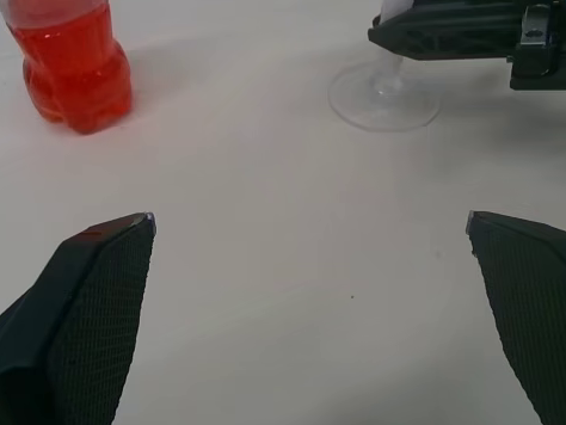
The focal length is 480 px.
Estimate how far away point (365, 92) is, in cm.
28.4
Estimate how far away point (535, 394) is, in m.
0.077
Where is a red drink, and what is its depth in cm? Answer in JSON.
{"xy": [60, 23], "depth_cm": 23.2}
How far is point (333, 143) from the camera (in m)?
0.257
